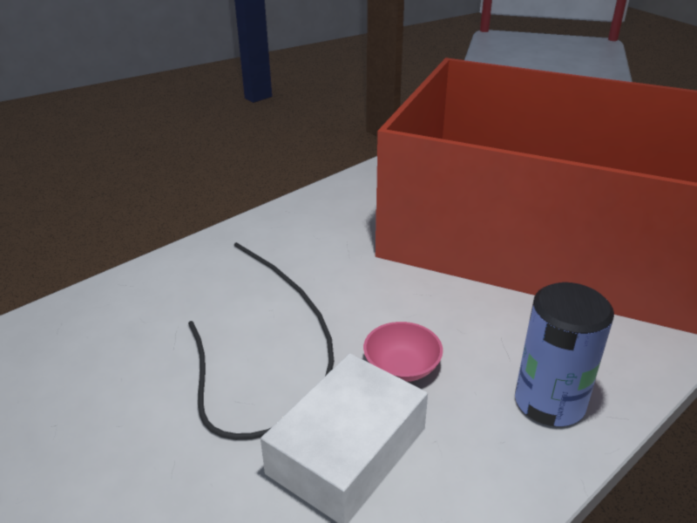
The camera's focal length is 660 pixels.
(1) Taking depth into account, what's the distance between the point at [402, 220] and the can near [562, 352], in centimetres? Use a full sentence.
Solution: The vector from the point at [402, 220] to the can near [562, 352] has a length of 28.4 cm.
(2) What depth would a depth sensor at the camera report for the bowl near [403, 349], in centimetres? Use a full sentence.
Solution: From where the picture was taken, the bowl near [403, 349] is about 68.2 cm away.
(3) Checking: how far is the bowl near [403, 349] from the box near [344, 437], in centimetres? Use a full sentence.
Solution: In the real scene, the bowl near [403, 349] and the box near [344, 437] are separated by 16.6 cm, point to point.
